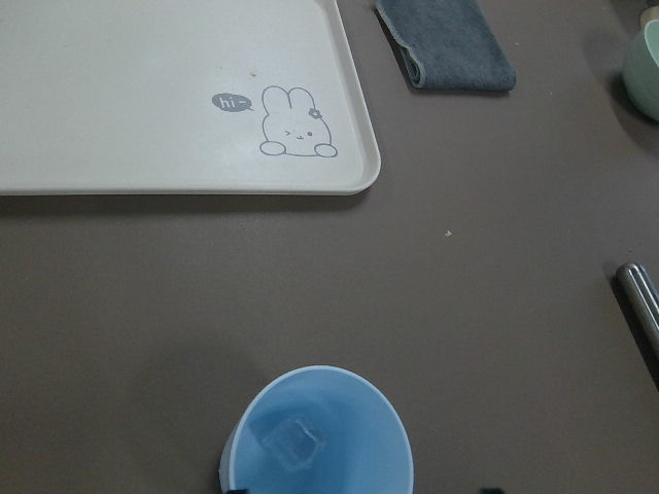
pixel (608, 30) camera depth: 0.612 m
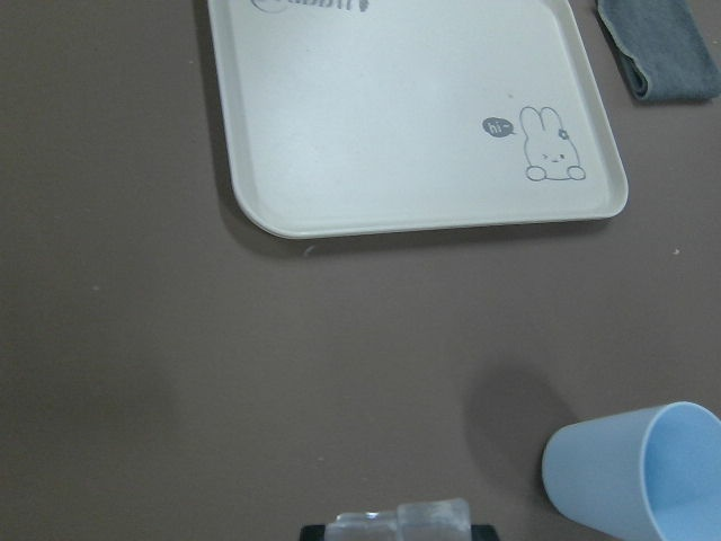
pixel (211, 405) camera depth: 0.257 m
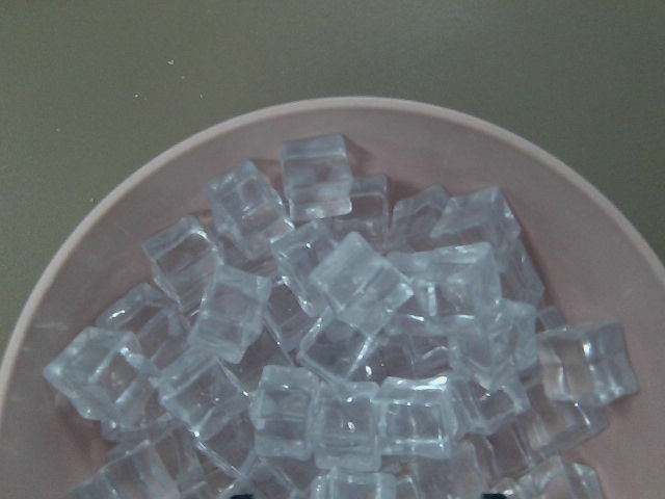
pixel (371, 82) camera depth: 0.250 m
